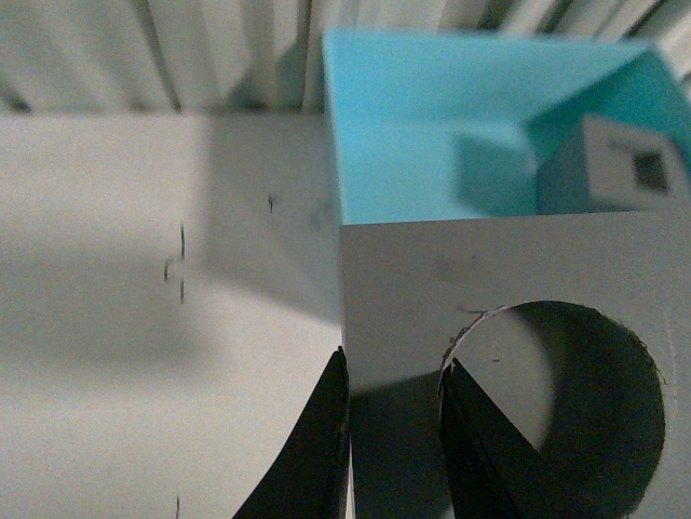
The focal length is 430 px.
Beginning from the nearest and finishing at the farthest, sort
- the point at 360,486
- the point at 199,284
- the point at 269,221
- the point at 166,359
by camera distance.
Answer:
the point at 360,486, the point at 166,359, the point at 199,284, the point at 269,221

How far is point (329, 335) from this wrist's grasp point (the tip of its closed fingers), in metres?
0.245

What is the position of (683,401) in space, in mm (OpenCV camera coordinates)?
(75, 30, 95)

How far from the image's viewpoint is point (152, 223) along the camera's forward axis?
0.369 m

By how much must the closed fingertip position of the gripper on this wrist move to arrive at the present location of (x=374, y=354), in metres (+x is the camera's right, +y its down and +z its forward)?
(-0.003, -0.003, -0.010)

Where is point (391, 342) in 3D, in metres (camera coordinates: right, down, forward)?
(0.010, 0.016, 0.092)

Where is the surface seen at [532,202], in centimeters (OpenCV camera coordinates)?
(18.6, -6.3, 42.6)

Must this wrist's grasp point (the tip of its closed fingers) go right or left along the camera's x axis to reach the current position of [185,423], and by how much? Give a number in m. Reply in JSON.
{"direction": "left", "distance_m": 0.122}

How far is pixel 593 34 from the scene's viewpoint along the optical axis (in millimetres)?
387

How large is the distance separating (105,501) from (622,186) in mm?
438

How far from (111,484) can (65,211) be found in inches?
8.82

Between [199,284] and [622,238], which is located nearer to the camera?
[622,238]

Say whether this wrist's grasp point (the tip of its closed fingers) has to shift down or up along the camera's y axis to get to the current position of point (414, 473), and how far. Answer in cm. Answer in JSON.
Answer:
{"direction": "down", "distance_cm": 2.1}

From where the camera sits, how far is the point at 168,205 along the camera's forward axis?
37.8 cm

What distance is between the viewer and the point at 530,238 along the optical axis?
3.85 inches

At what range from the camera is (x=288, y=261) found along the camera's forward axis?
36.8 cm

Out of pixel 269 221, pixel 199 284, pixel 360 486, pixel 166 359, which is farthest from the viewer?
pixel 269 221

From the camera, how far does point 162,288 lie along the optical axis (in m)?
0.345

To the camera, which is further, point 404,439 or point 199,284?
point 199,284

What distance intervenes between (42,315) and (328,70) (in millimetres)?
286

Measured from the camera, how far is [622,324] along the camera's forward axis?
0.317 ft

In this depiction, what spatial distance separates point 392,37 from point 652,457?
0.350 metres

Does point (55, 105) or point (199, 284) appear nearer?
point (199, 284)

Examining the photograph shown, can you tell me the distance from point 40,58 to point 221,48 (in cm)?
14.8

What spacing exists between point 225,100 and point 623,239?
1.311ft

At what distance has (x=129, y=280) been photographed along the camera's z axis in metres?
0.344

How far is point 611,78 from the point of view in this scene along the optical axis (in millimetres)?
421
